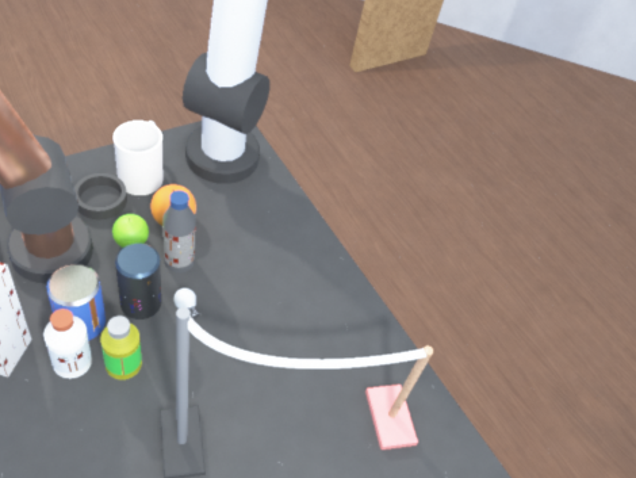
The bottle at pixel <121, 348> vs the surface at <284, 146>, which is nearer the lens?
the bottle at pixel <121, 348>
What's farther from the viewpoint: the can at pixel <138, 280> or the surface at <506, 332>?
the surface at <506, 332>
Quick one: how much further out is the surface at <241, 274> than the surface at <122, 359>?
20.3 centimetres
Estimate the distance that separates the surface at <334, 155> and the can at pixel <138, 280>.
163.1 centimetres
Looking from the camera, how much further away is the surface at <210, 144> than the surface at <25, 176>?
32.4 centimetres
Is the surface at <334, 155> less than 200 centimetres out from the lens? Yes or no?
no
